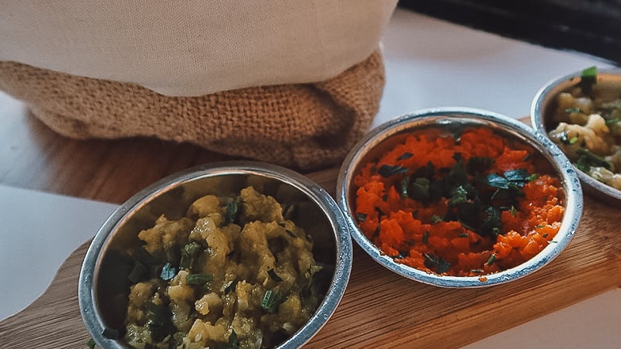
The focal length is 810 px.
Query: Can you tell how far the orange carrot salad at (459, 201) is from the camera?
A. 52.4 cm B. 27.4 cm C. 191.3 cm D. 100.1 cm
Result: B
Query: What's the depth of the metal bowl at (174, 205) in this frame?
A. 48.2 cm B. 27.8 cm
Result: B
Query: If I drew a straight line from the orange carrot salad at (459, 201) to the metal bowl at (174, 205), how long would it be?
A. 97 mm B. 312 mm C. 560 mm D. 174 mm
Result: A
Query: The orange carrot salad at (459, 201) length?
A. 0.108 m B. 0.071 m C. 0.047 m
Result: B
